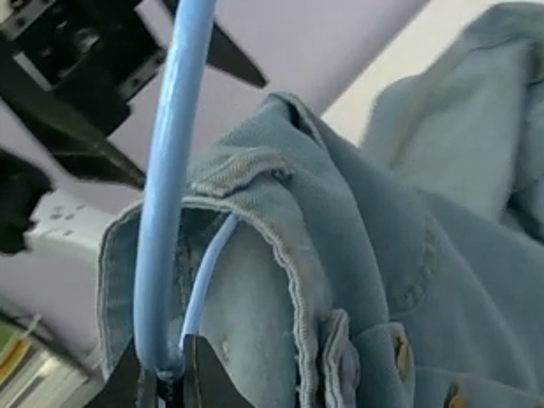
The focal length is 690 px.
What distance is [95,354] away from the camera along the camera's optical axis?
1.017 m

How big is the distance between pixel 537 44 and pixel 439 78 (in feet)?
0.262

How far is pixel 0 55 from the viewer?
0.365m

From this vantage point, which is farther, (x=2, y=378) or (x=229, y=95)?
(x=2, y=378)

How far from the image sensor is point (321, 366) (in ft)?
0.711

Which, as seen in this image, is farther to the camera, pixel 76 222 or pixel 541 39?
pixel 76 222

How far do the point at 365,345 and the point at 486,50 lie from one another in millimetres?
444

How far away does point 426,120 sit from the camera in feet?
2.060

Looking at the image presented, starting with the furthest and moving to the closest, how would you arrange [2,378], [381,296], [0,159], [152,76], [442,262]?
[2,378] → [0,159] → [152,76] → [442,262] → [381,296]

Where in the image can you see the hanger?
(185, 71)

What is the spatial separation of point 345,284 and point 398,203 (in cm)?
5.5

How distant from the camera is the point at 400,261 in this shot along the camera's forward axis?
10.70 inches

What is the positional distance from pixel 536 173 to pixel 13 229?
0.484 meters

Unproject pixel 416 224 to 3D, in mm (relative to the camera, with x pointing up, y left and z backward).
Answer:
(-8, -56, -283)

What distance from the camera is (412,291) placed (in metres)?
0.272

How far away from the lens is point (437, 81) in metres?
0.613

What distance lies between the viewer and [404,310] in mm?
266

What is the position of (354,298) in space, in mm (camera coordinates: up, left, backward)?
(-32, -28, -238)
